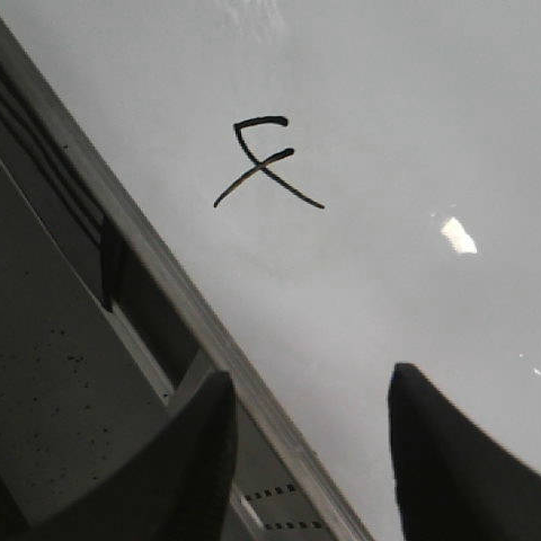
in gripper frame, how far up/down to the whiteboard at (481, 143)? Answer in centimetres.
up: 2.9
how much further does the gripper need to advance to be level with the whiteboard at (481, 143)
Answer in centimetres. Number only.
17.0
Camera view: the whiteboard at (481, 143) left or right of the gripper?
right
